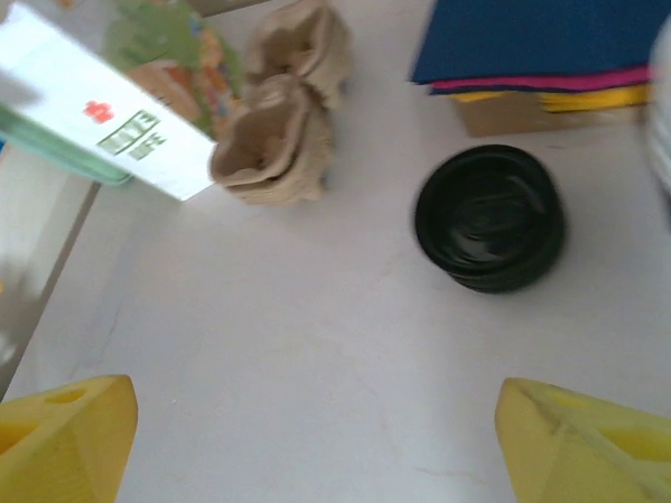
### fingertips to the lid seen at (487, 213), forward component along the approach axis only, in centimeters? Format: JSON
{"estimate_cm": 20.1}

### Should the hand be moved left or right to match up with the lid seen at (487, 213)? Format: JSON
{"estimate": "right"}

